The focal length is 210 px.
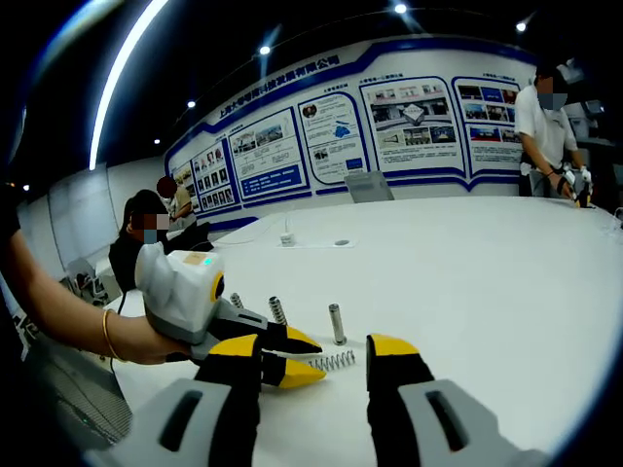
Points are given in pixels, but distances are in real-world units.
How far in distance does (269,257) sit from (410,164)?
1.898 m

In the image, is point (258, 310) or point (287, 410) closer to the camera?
point (287, 410)

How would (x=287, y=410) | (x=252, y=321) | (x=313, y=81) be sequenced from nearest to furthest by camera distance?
(x=287, y=410) → (x=252, y=321) → (x=313, y=81)

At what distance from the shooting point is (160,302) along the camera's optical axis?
0.118 meters

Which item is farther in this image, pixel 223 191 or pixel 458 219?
pixel 223 191

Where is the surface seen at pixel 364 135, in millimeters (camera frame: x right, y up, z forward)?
(523, 1119, 1932)

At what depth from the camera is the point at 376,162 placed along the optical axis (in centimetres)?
201.0

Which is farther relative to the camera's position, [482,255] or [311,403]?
[482,255]

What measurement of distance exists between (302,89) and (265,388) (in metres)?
2.659

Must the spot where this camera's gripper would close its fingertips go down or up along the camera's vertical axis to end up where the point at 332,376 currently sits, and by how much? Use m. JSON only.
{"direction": "down", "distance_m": 0.084}

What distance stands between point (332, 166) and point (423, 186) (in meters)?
1.043

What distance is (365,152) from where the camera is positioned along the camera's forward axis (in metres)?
2.008

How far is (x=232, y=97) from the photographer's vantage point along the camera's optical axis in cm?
234.5

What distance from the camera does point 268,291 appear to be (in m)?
0.391

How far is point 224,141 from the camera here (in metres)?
2.702

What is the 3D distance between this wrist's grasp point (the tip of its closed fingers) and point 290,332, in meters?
0.101

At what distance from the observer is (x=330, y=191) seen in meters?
2.367

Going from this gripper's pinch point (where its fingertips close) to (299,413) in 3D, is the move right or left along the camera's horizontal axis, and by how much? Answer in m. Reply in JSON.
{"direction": "left", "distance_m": 0.019}

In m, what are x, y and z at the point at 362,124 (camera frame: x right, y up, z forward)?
(0.503, 1.244, 1.887)

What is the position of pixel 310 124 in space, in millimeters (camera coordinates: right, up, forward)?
(-62, 1361, 2112)

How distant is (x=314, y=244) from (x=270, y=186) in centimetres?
230.2

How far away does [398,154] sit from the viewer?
186.7 cm

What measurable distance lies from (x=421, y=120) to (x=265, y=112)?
6.284ft

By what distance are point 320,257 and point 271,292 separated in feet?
0.539

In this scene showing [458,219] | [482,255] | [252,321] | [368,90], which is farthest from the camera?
[368,90]

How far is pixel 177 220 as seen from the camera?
7.044 feet

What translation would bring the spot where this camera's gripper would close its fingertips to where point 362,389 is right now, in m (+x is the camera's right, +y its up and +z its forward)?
(0.043, -0.086, 0.035)
